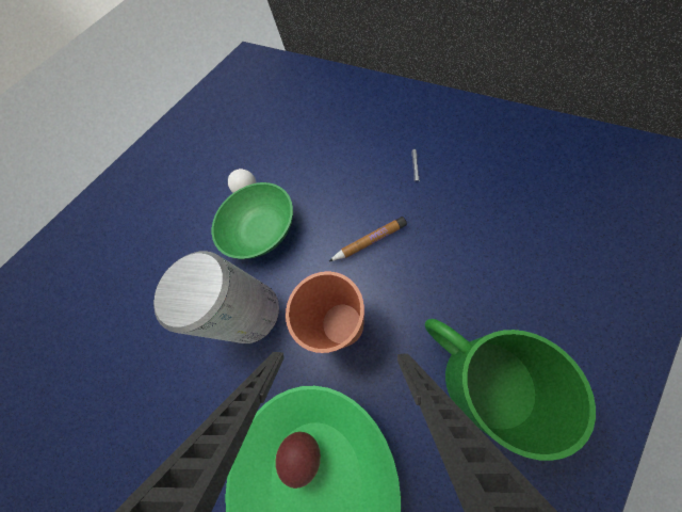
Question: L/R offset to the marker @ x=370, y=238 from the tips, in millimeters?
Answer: About 35 millimeters to the right, I think.

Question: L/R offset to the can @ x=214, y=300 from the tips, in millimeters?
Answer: About 105 millimeters to the left, I think.

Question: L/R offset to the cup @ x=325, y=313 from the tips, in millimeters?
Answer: About 18 millimeters to the left, I think.

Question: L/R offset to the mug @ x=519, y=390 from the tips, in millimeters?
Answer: About 161 millimeters to the right, I think.

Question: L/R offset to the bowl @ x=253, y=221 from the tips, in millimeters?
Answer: About 129 millimeters to the left, I think.

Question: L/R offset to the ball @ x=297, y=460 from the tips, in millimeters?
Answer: About 36 millimeters to the left, I think.

